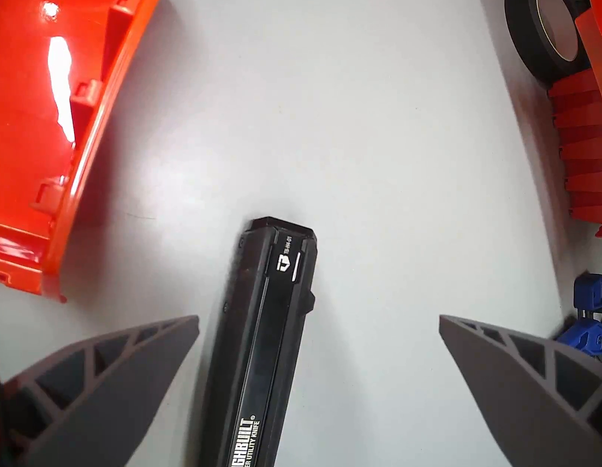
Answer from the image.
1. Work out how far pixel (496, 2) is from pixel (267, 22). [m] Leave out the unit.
0.241
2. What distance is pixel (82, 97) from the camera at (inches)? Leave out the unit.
3.8
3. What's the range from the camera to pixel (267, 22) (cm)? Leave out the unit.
19.7
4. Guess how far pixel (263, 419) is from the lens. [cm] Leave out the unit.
16.6
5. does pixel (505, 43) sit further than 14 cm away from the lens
Yes.
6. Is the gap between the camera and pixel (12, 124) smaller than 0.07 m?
No.
